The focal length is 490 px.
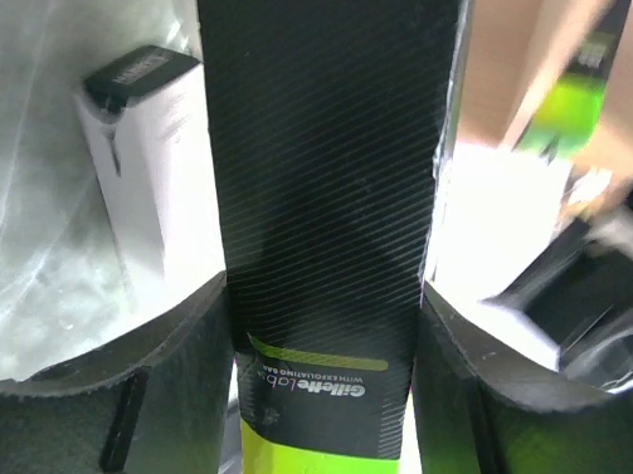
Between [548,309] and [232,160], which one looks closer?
[232,160]

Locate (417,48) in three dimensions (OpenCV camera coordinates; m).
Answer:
(0.018, -0.034, 0.086)

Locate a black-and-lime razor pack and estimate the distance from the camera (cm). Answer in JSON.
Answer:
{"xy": [322, 161], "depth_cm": 10.1}

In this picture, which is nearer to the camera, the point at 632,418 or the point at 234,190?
the point at 632,418

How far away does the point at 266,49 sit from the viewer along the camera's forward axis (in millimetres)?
91

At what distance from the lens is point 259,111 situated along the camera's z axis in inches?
3.83

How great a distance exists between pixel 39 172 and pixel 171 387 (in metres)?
0.18

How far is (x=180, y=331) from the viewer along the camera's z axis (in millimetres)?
99

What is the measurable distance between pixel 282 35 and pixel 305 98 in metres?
0.01

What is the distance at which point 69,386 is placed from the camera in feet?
0.22

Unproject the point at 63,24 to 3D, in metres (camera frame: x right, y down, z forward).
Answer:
(-0.107, -0.090, 0.212)

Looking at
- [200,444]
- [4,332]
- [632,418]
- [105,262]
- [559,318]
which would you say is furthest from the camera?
[559,318]

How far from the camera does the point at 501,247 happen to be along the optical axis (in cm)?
97.0

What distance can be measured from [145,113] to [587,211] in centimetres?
31.4

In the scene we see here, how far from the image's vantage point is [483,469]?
6.5 centimetres

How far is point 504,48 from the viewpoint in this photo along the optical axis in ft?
1.70

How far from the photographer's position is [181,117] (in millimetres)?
251

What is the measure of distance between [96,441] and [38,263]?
20.5 cm

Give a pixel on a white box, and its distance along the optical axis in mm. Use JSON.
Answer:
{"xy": [152, 186], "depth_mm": 248}
